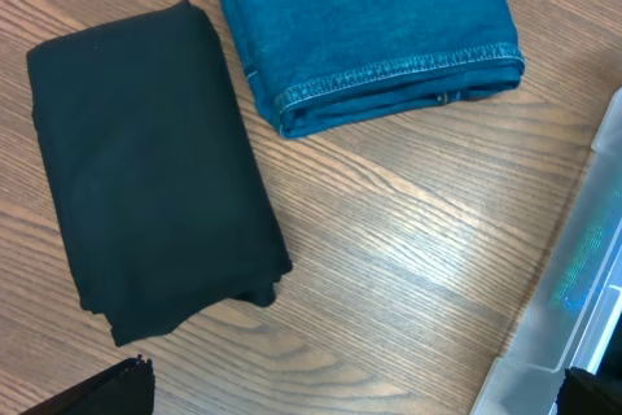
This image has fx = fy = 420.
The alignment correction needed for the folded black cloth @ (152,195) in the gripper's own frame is 0.145 meters to the left and 0.035 meters down.
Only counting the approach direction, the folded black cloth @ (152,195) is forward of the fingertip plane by 0.213 meters.
